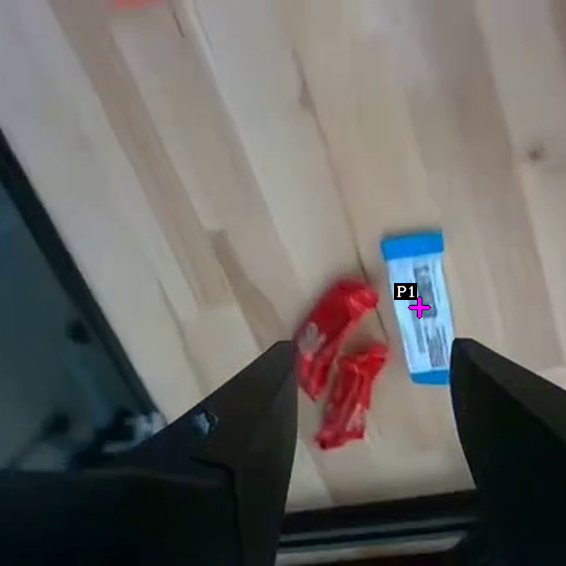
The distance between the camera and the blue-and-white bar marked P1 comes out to 29.0 cm.
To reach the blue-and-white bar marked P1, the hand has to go right.
